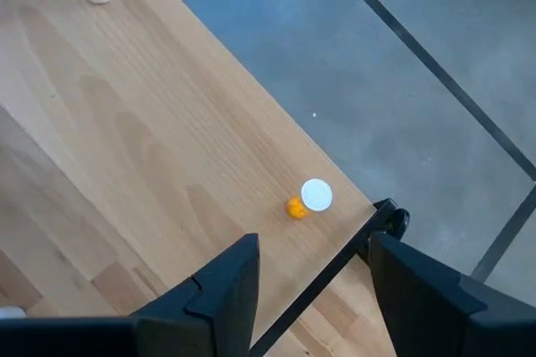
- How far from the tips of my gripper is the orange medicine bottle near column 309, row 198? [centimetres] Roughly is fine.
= 16
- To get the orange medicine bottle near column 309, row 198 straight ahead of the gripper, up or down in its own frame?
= down
